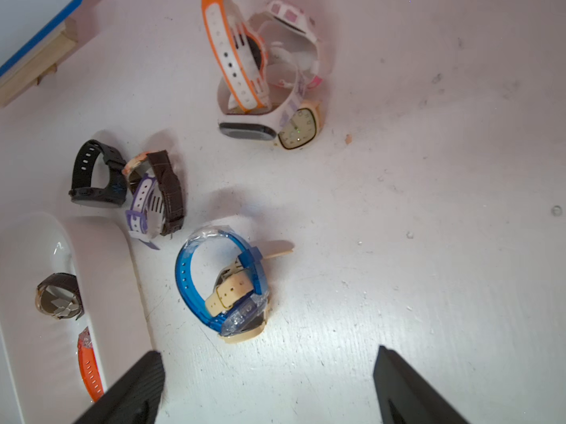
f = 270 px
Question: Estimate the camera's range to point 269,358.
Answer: 9.5 in.

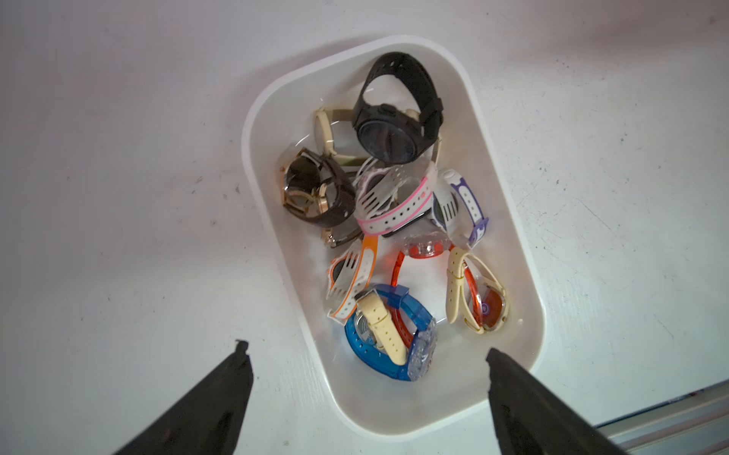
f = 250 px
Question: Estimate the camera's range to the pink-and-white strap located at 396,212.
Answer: 6.9 in.

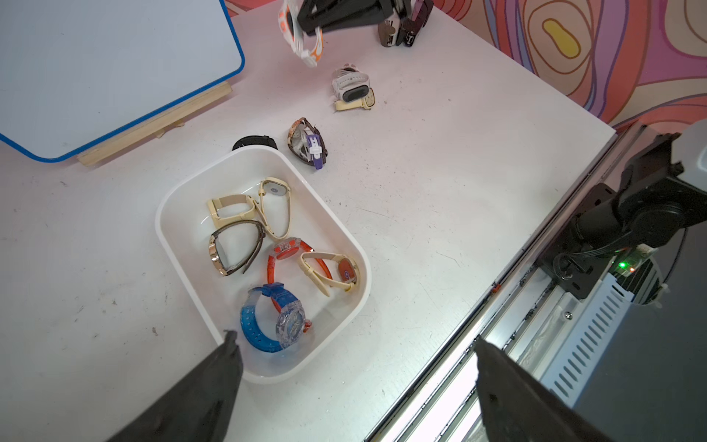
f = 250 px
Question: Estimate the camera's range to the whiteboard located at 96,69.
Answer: 11.6 in.

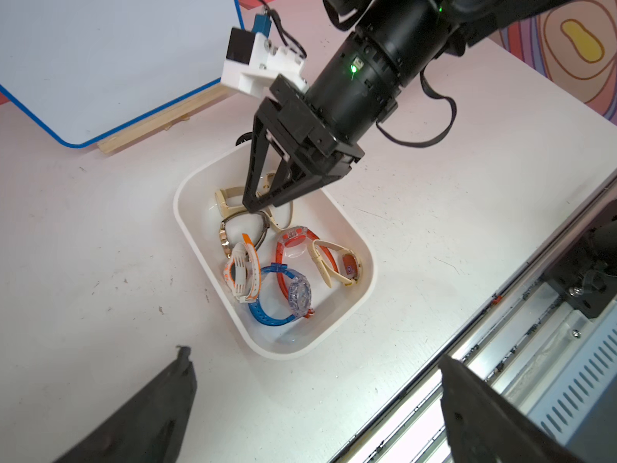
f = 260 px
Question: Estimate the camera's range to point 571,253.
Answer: 13.7 in.

